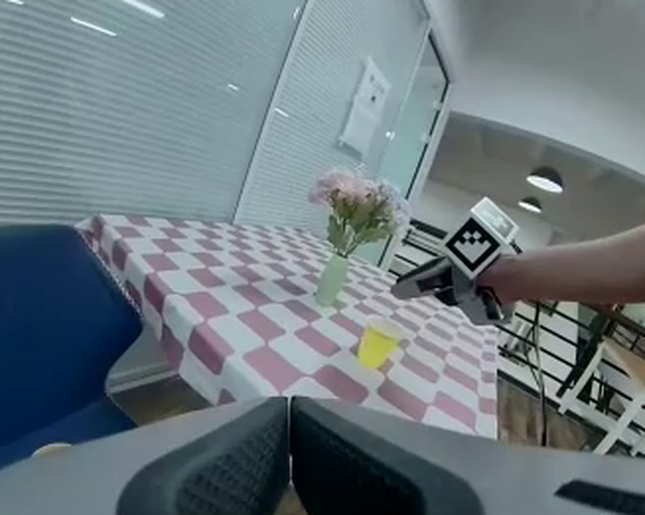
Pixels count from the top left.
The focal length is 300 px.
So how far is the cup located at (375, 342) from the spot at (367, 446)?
45.6 centimetres
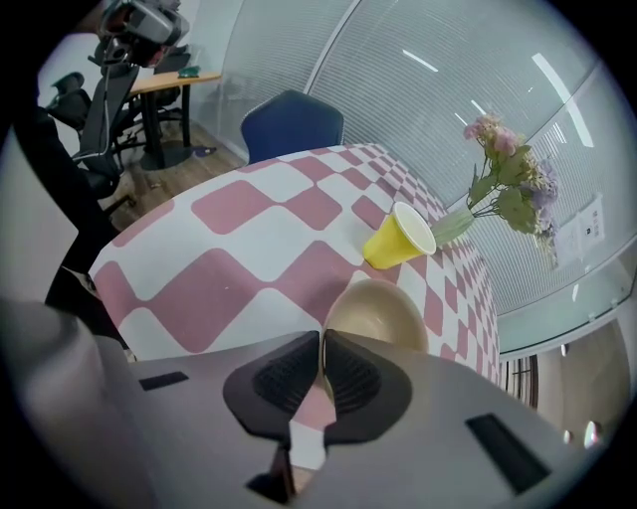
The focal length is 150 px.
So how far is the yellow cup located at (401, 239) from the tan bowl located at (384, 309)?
7.6 centimetres
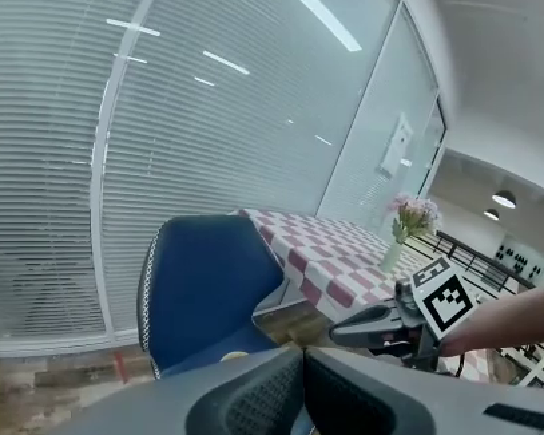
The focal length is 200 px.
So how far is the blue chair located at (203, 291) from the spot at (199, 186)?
47.4 centimetres
